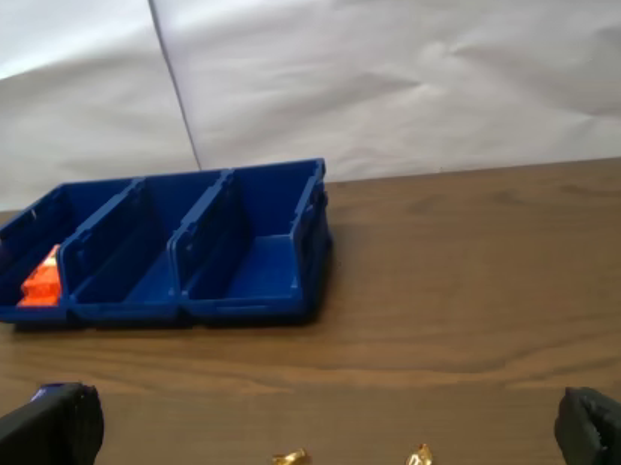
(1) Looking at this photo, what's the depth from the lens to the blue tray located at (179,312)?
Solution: 38.9 cm
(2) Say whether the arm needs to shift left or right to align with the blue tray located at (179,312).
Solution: Left
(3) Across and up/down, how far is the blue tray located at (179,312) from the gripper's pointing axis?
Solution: 12.7 cm to the left, 16.2 cm down
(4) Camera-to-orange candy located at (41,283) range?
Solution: 42.4 cm
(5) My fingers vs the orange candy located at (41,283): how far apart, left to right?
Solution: 25.9 cm to the left
